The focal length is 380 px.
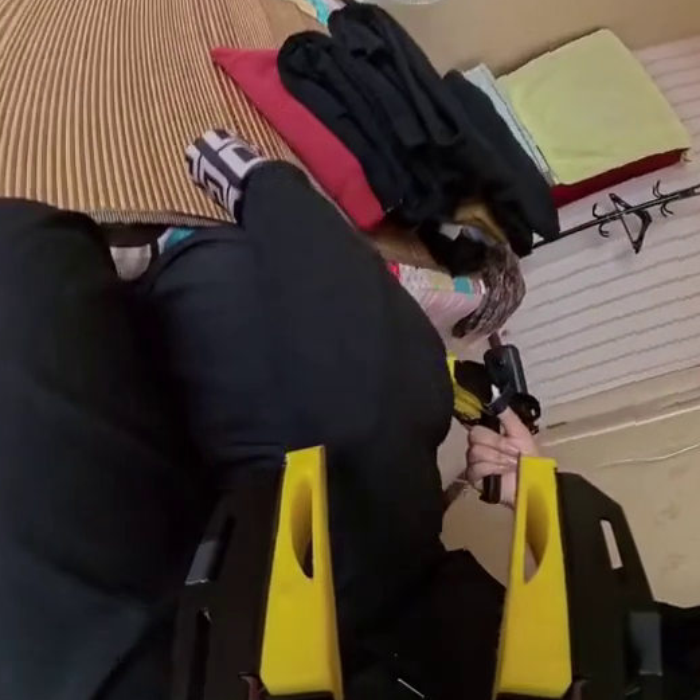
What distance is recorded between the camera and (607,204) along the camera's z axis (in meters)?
2.21

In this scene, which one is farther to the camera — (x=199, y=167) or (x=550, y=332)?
(x=550, y=332)

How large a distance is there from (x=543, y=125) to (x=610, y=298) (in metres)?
1.31

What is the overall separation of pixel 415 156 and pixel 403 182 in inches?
1.83

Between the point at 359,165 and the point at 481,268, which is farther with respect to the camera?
the point at 481,268

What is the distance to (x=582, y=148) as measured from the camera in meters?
2.09

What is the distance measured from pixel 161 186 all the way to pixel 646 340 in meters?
2.92

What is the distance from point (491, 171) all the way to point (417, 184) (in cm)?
14.2

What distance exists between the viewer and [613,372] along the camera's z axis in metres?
2.39

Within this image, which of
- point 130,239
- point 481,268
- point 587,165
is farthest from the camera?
point 587,165

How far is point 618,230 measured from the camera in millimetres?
2215

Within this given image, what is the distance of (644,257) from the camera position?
214.3cm

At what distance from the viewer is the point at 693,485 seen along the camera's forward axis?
0.80 metres

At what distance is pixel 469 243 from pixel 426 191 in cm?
35.9

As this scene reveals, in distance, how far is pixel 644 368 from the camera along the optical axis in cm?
224.8

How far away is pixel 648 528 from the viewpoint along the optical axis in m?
0.74

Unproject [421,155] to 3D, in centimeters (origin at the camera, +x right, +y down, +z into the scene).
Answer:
(9.7, -31.4, 57.6)

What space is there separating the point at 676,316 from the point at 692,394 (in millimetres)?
578

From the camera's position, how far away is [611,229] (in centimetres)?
224.1

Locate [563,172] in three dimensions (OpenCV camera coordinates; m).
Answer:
(1.310, -1.264, 2.191)

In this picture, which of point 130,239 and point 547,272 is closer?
point 130,239

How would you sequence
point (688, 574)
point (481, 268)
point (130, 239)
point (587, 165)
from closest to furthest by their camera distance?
point (130, 239) < point (688, 574) < point (481, 268) < point (587, 165)

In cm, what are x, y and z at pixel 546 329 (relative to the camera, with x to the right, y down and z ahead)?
(145.0, -21.1, 265.0)
